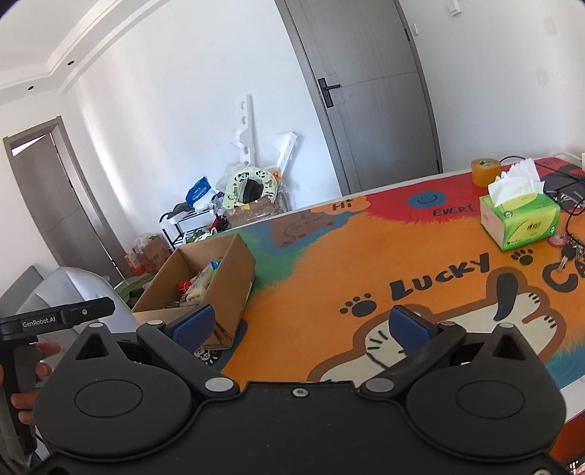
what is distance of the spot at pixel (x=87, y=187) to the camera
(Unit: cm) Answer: 216.3
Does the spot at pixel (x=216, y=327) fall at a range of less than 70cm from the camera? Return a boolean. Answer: true
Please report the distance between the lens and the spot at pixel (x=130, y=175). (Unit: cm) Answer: 223.7
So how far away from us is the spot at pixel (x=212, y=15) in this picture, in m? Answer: 1.465
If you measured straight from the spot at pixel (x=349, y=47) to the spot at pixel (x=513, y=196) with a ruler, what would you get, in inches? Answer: 70.2
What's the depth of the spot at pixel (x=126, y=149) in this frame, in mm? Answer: 2099
